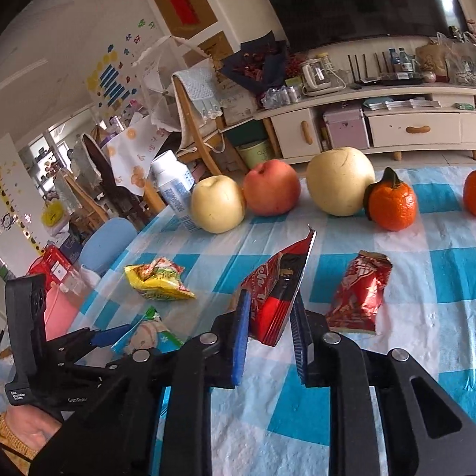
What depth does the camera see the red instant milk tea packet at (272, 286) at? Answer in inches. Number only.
4.6
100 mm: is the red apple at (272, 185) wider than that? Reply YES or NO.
NO
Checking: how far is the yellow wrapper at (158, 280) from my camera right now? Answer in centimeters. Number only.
21.6
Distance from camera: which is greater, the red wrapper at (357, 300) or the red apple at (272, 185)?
red apple
